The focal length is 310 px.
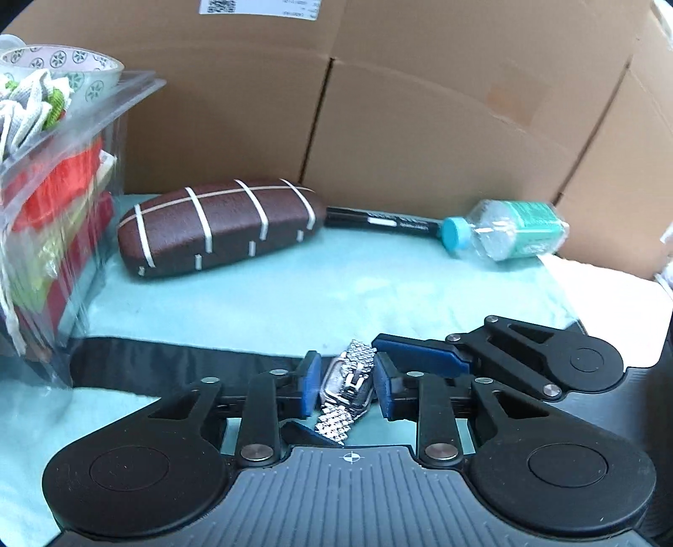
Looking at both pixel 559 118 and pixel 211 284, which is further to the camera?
pixel 559 118

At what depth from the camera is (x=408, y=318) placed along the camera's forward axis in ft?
0.713

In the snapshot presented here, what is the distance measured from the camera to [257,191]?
205 millimetres

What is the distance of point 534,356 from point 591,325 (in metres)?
0.249

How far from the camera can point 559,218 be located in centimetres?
30.5

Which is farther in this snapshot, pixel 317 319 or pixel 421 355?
pixel 317 319

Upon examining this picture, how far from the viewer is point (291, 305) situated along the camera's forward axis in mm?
195

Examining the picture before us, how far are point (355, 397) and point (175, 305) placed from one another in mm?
116

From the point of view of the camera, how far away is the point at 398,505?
0.149 feet

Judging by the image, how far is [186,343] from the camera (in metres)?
0.152

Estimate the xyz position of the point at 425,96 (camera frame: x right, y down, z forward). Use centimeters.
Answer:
(6.0, -15.5, 22.3)

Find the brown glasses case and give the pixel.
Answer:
(219, 227)

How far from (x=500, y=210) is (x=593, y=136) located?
7.43 inches

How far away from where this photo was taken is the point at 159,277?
0.174m

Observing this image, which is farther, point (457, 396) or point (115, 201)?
point (115, 201)

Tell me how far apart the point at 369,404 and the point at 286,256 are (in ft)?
0.403

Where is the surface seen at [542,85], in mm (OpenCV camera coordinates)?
(187, -196, 222)

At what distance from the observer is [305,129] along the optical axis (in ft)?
0.740
